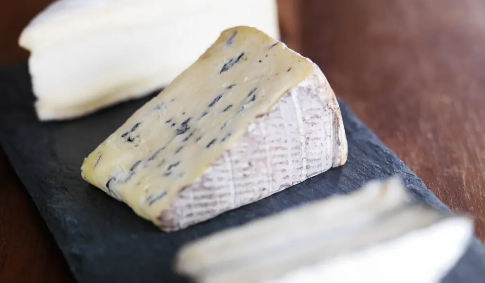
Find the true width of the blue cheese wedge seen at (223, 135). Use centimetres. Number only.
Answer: 5.6
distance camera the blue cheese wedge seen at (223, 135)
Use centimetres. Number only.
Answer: 29.2
